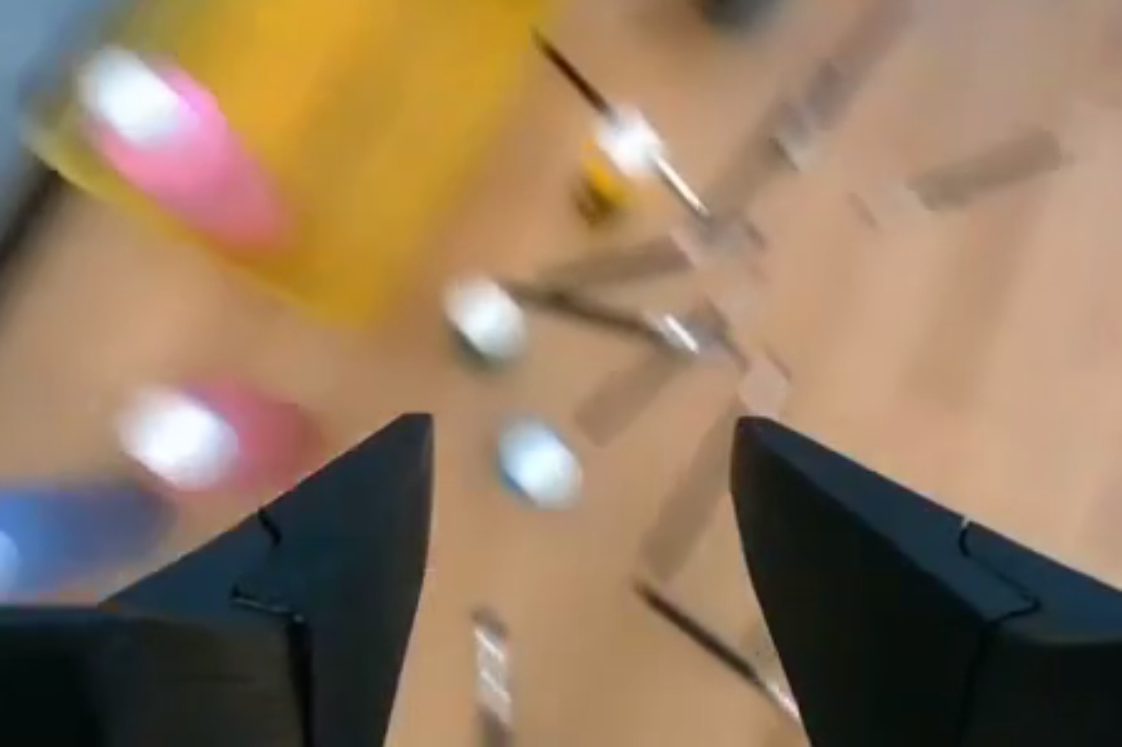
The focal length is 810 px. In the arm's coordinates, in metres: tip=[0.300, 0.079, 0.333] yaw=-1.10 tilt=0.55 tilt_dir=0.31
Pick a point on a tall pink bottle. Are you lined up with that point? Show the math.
Tall pink bottle: pixel (211, 439)
Going straight down, the gripper lands at: (465, 465)
Offset right in the picture ~ -0.101 m
Offset up in the picture ~ 0.009 m
Picture right, in the arm's axes = (cos(yaw), sin(yaw)) = (cos(-1.10), sin(-1.10)) = (0.454, -0.891)
Picture up, in the arm's axes = (-sin(yaw), cos(yaw)) = (0.891, 0.454)
Move = offset right * picture right + offset up * picture up = -0.101 * (0.454, -0.891) + 0.009 * (0.891, 0.454) = (-0.038, 0.094) m
Target = tip + move = (0.300, 0.079) + (-0.038, 0.094) = (0.262, 0.173) m
Distance to move = sqrt((-0.038)**2 + 0.094**2) = 0.101 m
Lined up (within 0.02 m)? 0.101 >= 0.02, so no
